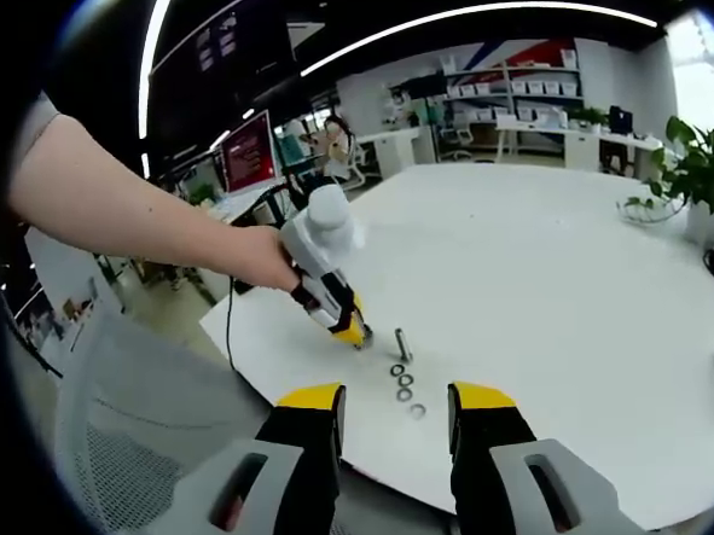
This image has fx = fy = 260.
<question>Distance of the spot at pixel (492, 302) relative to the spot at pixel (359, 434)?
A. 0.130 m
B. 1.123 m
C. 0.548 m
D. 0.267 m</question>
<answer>D. 0.267 m</answer>
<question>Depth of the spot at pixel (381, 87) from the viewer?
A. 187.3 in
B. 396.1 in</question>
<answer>A. 187.3 in</answer>
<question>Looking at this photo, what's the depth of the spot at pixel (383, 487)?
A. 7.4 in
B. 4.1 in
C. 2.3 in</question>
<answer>A. 7.4 in</answer>
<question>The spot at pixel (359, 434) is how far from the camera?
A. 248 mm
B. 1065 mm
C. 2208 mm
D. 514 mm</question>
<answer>A. 248 mm</answer>
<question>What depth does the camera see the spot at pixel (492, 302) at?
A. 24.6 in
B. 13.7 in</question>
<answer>B. 13.7 in</answer>
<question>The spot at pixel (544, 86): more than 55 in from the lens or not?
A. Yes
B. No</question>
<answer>A. Yes</answer>
